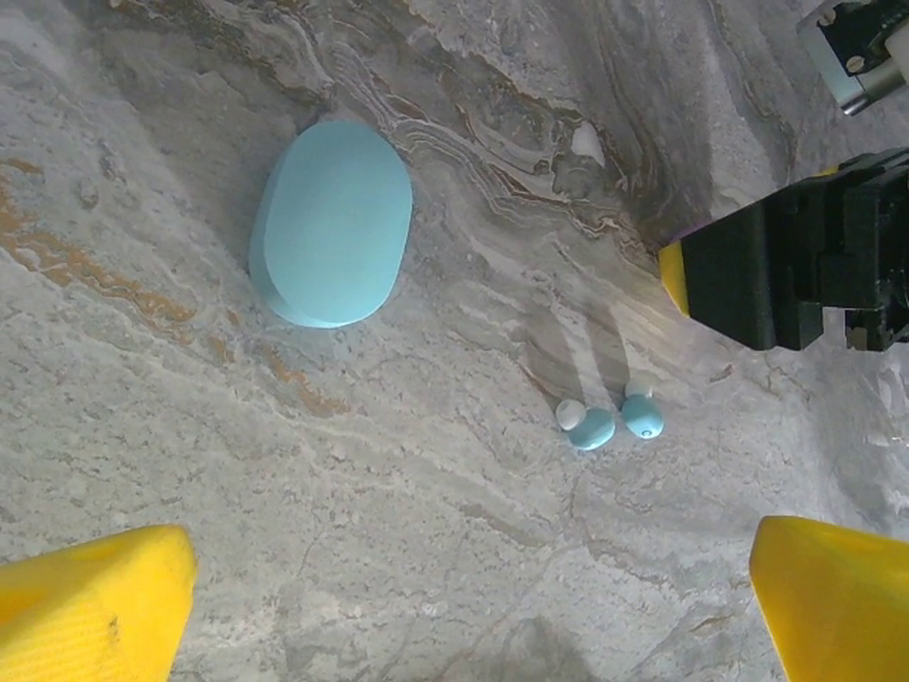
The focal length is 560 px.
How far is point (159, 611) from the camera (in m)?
0.08
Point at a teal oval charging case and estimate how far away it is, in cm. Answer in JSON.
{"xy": [331, 223], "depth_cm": 15.2}
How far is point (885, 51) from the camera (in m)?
0.18
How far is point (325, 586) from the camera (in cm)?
17.4
